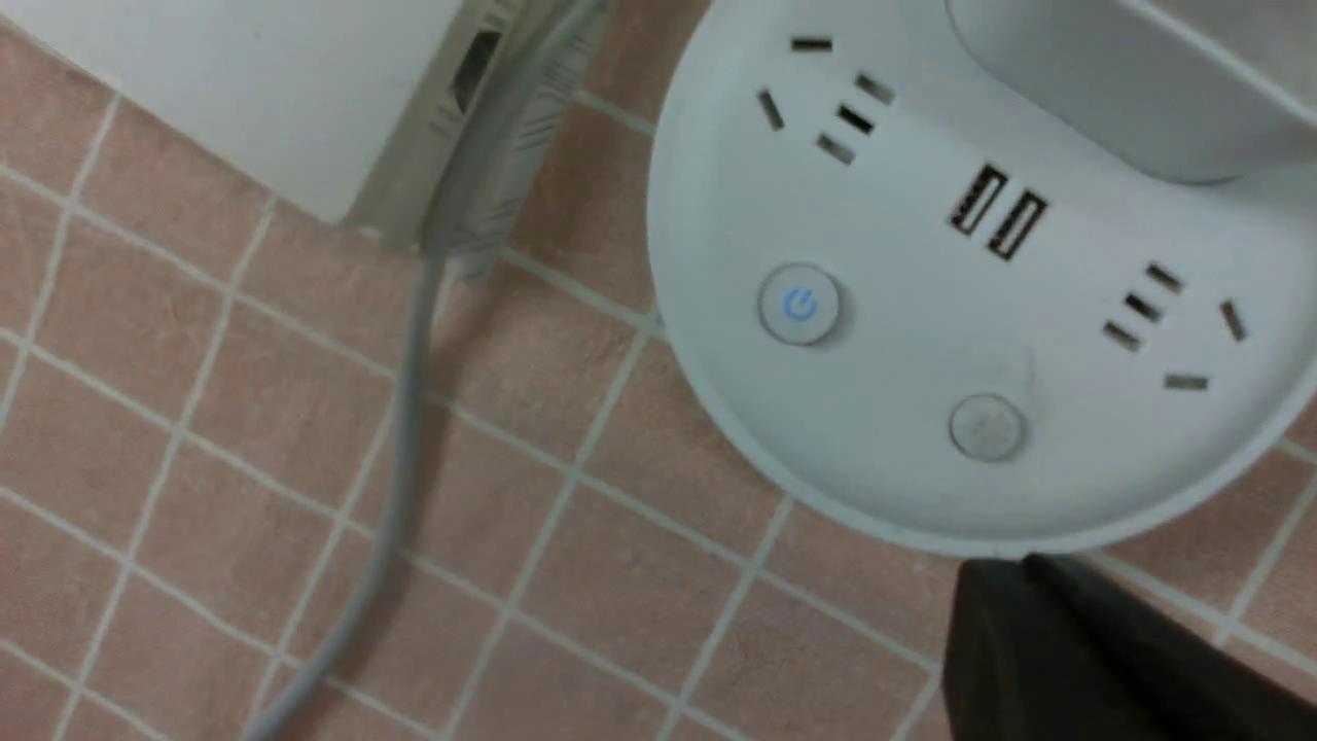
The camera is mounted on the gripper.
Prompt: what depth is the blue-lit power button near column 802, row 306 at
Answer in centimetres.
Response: 17.9 cm

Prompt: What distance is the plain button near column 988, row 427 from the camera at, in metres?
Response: 0.178 m

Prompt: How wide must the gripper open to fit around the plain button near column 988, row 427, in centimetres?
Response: 1.4 cm

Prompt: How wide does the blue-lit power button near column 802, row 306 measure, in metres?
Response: 0.015 m

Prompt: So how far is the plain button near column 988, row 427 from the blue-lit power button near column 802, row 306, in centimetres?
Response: 4.2 cm

